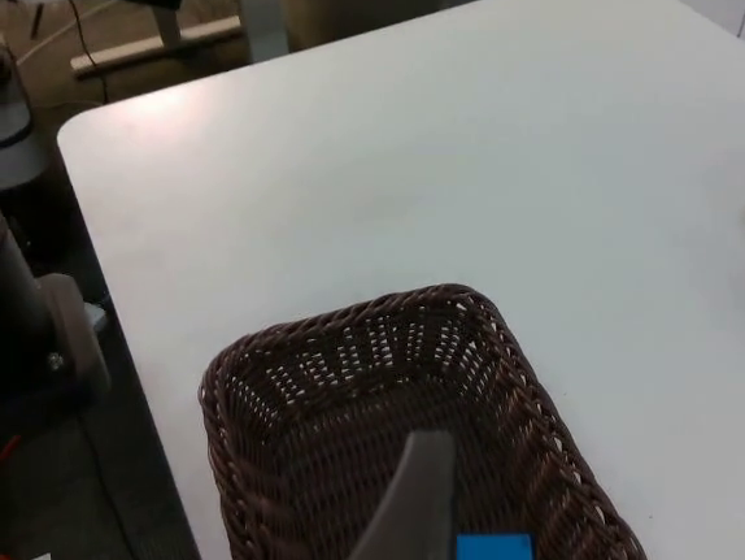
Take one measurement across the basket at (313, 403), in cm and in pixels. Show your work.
Real span ≈ 20.5 cm
Edge pixels: (205, 422), (562, 422)
Apparent span = 562 − 205 = 357 px
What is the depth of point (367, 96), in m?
0.804
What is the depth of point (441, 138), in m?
0.753
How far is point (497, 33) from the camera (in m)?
0.888
